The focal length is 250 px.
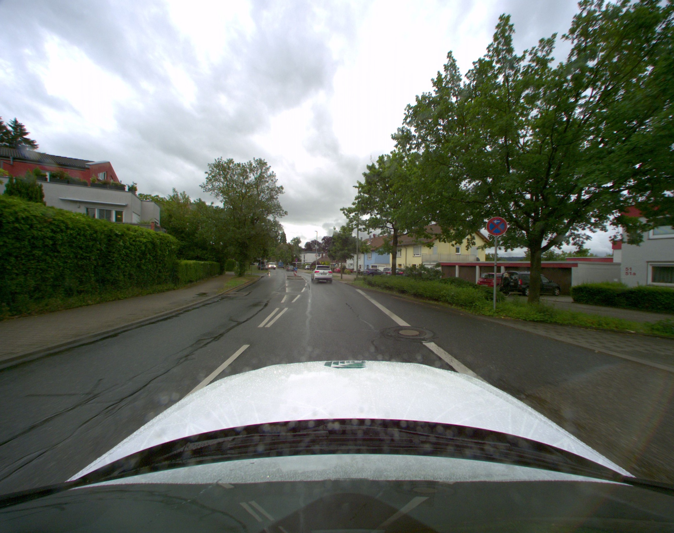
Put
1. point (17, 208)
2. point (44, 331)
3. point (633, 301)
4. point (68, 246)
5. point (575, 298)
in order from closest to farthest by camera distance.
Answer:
1. point (44, 331)
2. point (17, 208)
3. point (68, 246)
4. point (633, 301)
5. point (575, 298)

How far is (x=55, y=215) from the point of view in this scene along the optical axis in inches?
300

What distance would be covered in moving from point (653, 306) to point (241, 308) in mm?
18101

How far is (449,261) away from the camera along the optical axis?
29.2 m

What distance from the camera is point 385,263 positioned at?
49.6m

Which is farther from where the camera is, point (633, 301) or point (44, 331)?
point (633, 301)

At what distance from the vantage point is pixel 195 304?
10.3 m

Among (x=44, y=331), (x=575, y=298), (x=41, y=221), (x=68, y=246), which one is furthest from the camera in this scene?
(x=575, y=298)

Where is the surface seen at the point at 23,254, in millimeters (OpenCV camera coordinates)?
(-8720, -275, 6908)

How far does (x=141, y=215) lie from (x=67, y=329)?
76.8 ft

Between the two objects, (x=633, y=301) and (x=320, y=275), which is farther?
(x=320, y=275)

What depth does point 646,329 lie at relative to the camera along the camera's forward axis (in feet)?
23.1

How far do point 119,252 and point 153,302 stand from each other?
2510 millimetres

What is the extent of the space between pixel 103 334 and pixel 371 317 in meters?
6.59

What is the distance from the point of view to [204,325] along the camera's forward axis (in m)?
6.62

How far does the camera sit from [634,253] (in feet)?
50.4

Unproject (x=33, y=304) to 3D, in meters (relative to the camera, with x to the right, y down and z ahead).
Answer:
(-8.76, 1.10, 7.16)

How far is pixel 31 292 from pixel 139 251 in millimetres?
4332

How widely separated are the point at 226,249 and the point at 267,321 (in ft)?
94.3

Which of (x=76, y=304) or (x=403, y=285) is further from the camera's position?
(x=403, y=285)

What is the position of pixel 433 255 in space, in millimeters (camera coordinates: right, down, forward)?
(11751, -1252, 32309)

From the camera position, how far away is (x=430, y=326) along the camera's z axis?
20.4ft

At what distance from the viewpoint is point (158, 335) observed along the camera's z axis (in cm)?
556
